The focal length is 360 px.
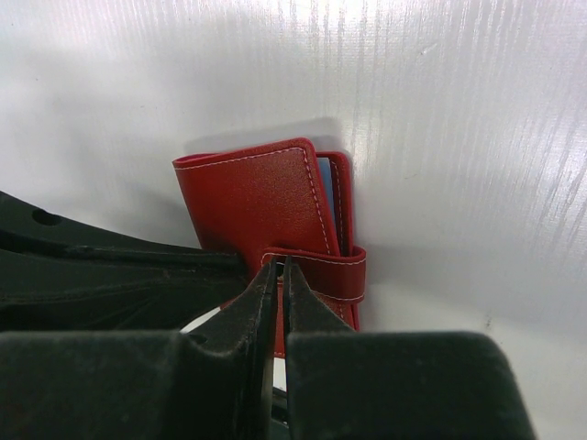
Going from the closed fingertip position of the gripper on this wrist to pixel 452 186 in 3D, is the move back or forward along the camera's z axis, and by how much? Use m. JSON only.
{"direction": "back", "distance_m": 0.023}

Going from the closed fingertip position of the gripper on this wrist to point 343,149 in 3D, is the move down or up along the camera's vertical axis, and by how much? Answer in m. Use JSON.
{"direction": "up", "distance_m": 0.047}

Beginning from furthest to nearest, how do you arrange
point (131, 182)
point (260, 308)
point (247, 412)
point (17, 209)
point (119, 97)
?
point (131, 182) > point (119, 97) > point (17, 209) > point (260, 308) > point (247, 412)

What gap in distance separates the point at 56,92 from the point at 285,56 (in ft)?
0.463

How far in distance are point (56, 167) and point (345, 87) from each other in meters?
0.192

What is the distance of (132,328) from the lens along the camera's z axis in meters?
0.148

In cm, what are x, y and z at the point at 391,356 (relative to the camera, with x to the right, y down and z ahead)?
(0.9, 1.2, 3.3)

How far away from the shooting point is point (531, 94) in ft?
0.349

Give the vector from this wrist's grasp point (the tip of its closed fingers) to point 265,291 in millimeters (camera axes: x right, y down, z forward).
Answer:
(-3, 1, -41)

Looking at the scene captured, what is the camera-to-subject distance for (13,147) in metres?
0.233

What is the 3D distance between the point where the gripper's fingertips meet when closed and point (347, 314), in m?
0.034

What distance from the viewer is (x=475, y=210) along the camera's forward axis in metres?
0.126

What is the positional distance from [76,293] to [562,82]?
16.5 centimetres

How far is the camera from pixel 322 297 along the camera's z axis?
5.99 inches

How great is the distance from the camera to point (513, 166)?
116 millimetres

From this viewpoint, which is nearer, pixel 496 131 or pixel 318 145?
pixel 496 131

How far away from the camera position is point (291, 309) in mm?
94

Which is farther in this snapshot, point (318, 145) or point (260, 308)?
point (318, 145)

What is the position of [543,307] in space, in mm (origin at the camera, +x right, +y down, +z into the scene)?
(90, 31, 130)

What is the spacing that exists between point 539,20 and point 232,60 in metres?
0.103

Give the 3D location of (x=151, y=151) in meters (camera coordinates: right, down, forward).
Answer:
(-0.073, -0.036, 0.181)

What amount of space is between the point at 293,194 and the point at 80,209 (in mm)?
165

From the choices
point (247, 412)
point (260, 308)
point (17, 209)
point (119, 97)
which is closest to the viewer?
point (247, 412)

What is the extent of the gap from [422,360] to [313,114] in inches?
4.66

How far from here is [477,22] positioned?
105 millimetres

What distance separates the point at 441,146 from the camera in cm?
12.3

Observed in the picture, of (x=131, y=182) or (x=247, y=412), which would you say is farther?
(x=131, y=182)
